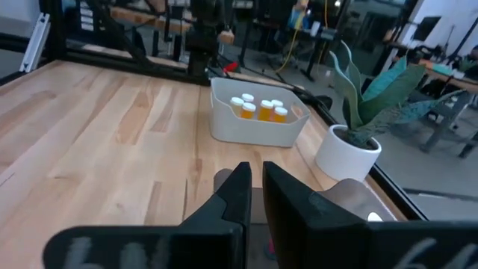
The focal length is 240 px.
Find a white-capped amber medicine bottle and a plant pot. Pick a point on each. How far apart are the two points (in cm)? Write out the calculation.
White-capped amber medicine bottle: pixel (248, 111), depth: about 48.1 cm
Plant pot: pixel (346, 161), depth: about 42.4 cm
Offset in the image plane: about 19.2 cm
Depth offset = 48.1 - 42.4 = 5.7 cm
Distance = sqrt(offset in the image plane^2 + depth offset^2) = sqrt(19.2^2 + 5.7^2) = 20.0 cm
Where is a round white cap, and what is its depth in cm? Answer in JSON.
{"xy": [281, 111], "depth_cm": 49.6}
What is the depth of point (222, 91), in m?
0.55
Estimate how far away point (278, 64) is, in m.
4.72
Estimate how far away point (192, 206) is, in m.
0.32
